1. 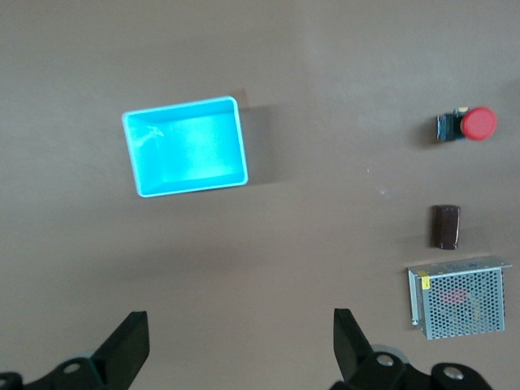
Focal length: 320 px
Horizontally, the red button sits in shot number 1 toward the right.
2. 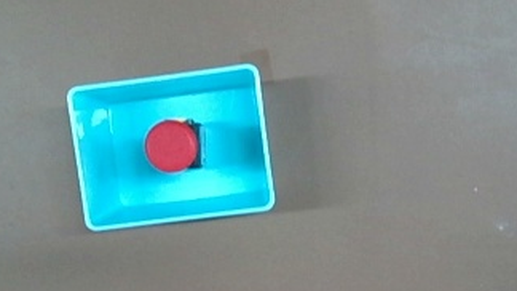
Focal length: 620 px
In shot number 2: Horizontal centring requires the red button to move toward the right.
